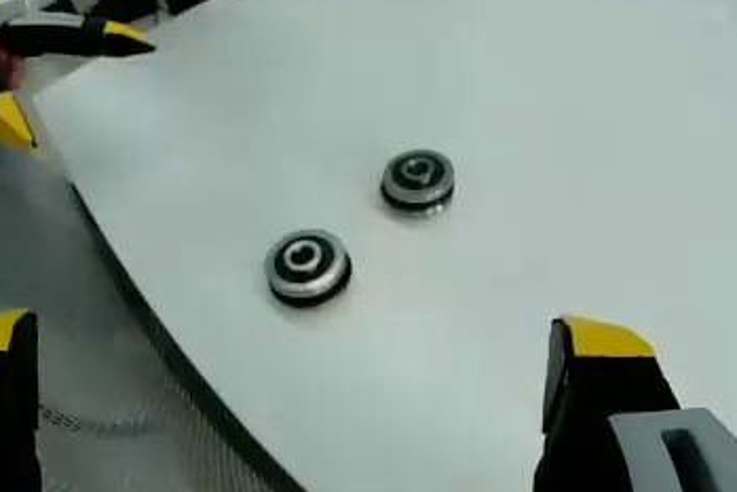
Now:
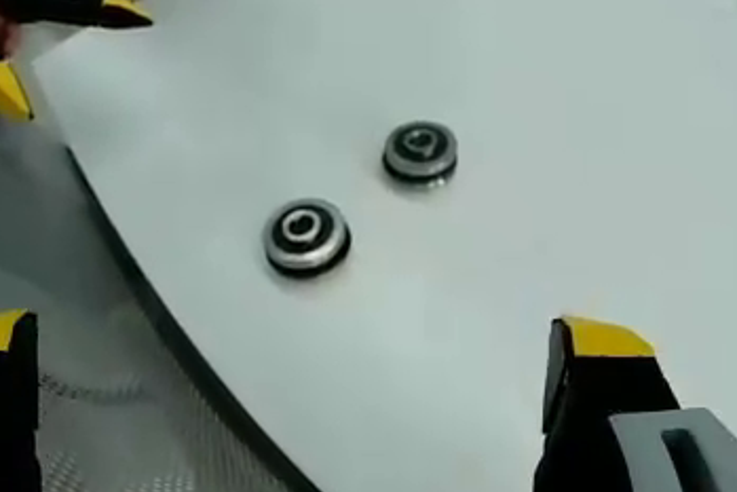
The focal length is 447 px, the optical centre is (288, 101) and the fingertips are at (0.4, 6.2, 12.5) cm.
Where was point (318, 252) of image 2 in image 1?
[319, 281]
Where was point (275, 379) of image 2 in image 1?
[279, 404]
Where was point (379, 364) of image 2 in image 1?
[380, 388]
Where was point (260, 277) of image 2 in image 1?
[263, 307]
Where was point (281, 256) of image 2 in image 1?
[284, 286]
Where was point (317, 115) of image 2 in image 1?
[316, 146]
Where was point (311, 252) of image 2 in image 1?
[312, 281]
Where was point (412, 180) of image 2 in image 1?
[410, 208]
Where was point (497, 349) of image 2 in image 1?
[495, 369]
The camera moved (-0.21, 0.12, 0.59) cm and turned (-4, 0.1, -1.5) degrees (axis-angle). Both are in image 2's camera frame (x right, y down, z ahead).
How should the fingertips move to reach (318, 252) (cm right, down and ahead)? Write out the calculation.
Same point in image 1: (319, 281)
Lens distortion: small
Without the rotation = (319, 281) rotated by (4, -0.1, 1.5) degrees = (313, 246)
Parallax in y = 246 - 252 = -6 px, too small to triangulate
Estimated depth ≈ 20.0 cm
Right of the camera ≈ 1.4 cm
Down from the camera ≈ 7.0 cm
Offset = (right, down, depth) - fingertips = (1.4, 7.0, 20.0) - (0.4, 6.2, 12.5) = (1.0, 0.8, 7.5) cm
Between the fingers? no
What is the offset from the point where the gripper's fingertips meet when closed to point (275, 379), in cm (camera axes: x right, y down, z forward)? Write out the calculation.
Same point in image 1: (279, 404)
Lens distortion: too large to triangulate
Estimated depth ≈ 16.7 cm
Right of the camera ≈ -0.6 cm
Down from the camera ≈ 12.0 cm
Offset = (right, down, depth) - fingertips = (-0.6, 12.0, 16.7) - (0.4, 6.2, 12.5) = (-1.0, 5.8, 4.2) cm
Between the fingers? no
